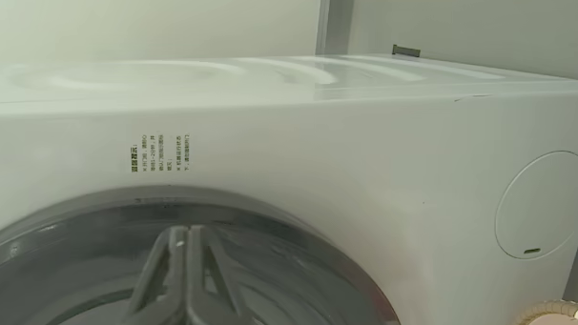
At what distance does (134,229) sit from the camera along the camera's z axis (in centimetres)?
36.3

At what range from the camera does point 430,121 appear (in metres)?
0.45

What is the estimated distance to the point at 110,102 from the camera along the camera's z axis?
37.9cm

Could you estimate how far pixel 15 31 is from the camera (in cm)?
85.4

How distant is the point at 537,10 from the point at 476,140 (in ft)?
0.93

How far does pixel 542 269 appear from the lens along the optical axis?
52.5 cm

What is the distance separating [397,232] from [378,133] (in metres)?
0.10

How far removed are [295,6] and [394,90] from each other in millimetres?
630

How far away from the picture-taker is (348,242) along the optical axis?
0.45 meters

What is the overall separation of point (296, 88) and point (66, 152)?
0.731 feet

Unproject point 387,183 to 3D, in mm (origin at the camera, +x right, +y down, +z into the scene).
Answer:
(87, 20, 447)

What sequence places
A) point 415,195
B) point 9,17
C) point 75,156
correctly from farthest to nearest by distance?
point 9,17, point 415,195, point 75,156

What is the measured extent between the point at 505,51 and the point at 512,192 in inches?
11.18

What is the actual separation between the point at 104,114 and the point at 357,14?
86.5 cm

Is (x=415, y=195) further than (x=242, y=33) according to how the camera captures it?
No

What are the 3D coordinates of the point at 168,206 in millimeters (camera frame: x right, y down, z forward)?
(-95, 34, 364)

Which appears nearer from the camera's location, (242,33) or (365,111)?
(365,111)

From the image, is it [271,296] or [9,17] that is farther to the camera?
[9,17]

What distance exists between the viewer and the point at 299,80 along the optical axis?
0.53m

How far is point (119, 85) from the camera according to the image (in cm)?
48.2

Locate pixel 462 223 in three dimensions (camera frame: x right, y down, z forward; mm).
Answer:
(164, 60, 482)

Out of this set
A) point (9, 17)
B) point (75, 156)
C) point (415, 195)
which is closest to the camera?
point (75, 156)

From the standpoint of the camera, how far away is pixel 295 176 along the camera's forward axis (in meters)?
0.41
